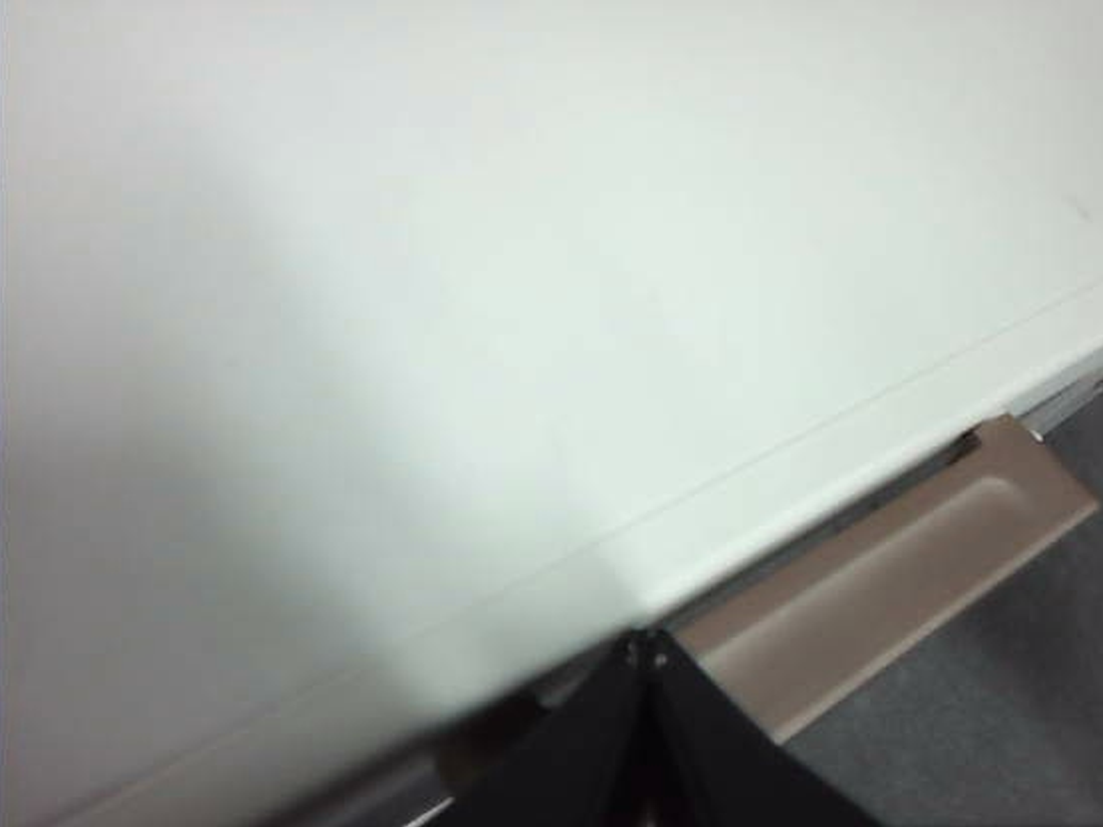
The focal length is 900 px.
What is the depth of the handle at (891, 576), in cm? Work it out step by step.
Physical size ≈ 2.3 cm
Edge pixels: (855, 522), (929, 633)
Apparent size = √((929 − 855)² + (633 − 522)²) = 133 px
Distance = focal length × physical size ÷ apparent size = 900 × 2.3 ÷ 133 = 15.6 cm
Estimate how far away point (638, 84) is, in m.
0.186
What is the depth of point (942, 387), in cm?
17.3
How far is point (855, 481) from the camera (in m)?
0.159
